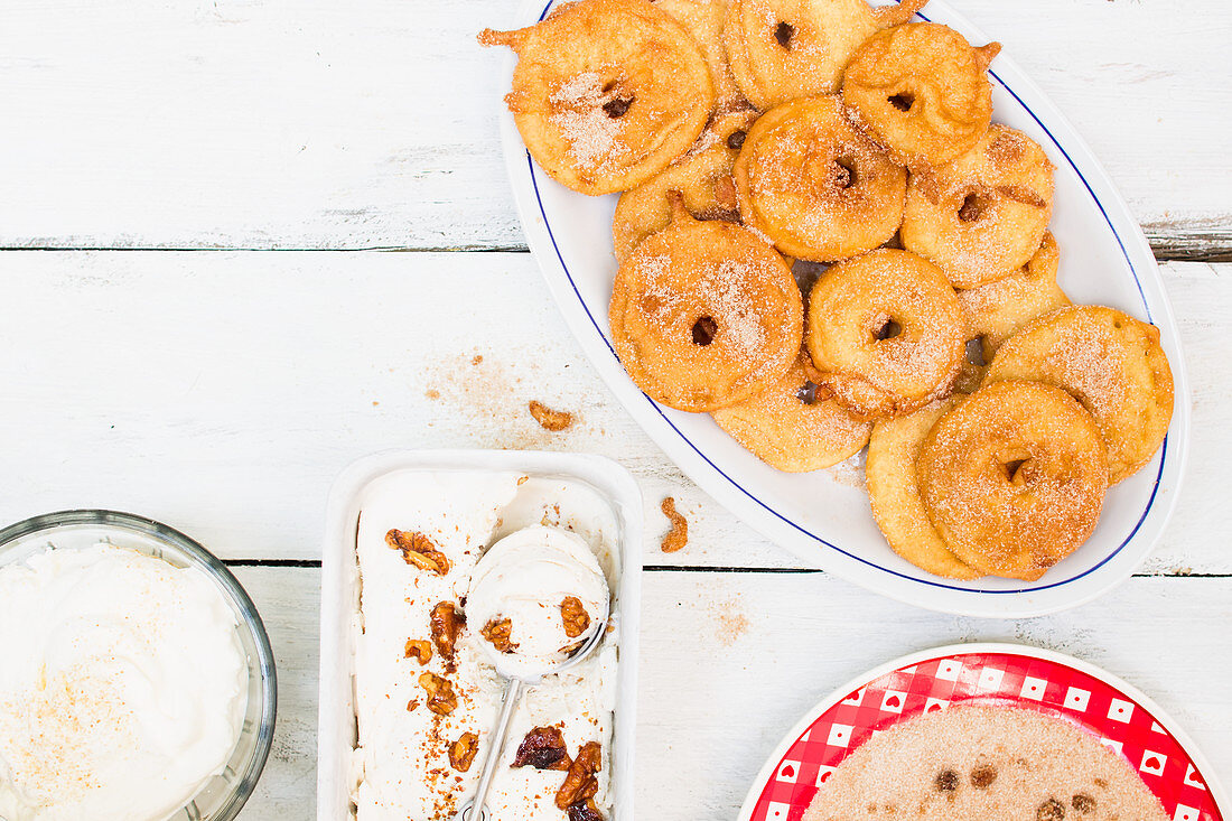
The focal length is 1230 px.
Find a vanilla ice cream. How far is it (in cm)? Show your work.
Location: (472, 674)
Edge pixels: (447, 820), (500, 473)
Size in the image = sqrt((500 - 447)^2 + (820 - 473)^2) = 351 px
True size ≈ 14.5 cm
Distance = focal length * true size / size in the image = 1230 * 14.5 / 351 = 50.8 cm
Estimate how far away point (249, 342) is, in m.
0.561
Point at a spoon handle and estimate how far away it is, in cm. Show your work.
Location: (494, 749)
Edge pixels: (470, 820), (518, 679)
Size in the image = sqrt((518 - 470)^2 + (820 - 679)^2) = 149 px
True size ≈ 6.0 cm
Distance = focal length * true size / size in the image = 1230 * 6.0 / 149 = 49.5 cm
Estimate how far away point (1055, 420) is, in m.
0.496
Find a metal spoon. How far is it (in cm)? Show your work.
Location: (510, 707)
Edge pixels: (454, 818), (608, 598)
Size in the image = sqrt((608 - 454)^2 + (818 - 598)^2) = 269 px
True size ≈ 10.9 cm
Distance = focal length * true size / size in the image = 1230 * 10.9 / 269 = 49.8 cm
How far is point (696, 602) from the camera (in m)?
0.559
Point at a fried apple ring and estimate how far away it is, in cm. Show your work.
Location: (705, 314)
Edge pixels: (673, 203), (742, 400)
Size in the image = sqrt((742 - 673)^2 + (400 - 203)^2) = 209 px
True size ≈ 8.5 cm
Distance = focal length * true size / size in the image = 1230 * 8.5 / 209 = 50.0 cm
